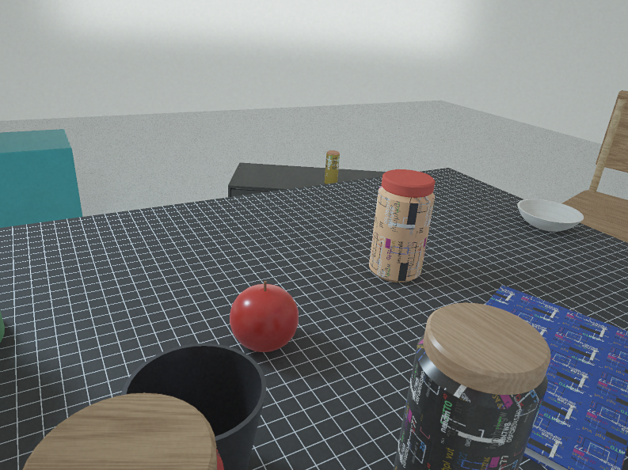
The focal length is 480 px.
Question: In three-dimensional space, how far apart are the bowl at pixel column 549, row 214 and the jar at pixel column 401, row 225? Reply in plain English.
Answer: Somewhere around 39.8 cm.

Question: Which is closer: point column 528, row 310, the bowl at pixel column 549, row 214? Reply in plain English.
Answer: It's point column 528, row 310.

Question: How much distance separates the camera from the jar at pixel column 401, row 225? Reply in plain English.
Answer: 57.0 cm or so.

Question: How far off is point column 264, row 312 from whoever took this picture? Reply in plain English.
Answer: Looks like 44.2 cm.

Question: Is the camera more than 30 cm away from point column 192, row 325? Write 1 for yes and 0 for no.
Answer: 1

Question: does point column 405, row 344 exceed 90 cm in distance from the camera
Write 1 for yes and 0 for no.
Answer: 0

